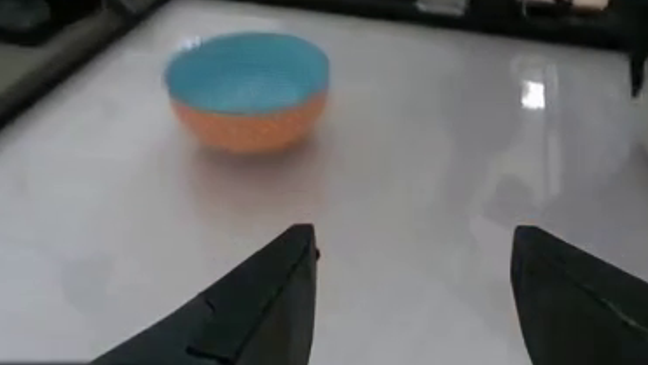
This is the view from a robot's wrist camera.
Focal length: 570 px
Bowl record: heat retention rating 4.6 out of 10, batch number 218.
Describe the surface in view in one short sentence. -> It is a smooth, glossy, pale grey or white surface.
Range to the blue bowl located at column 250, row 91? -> About 47.6 cm from the camera.
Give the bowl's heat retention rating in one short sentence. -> The bowl's heat retention rating is 4.6 out of 10.
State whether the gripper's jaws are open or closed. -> Open
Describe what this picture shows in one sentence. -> A bowl that is blue inside and orange outside sits on a shiny pale surface, with the two dark fingers of a gripper in the foreground.
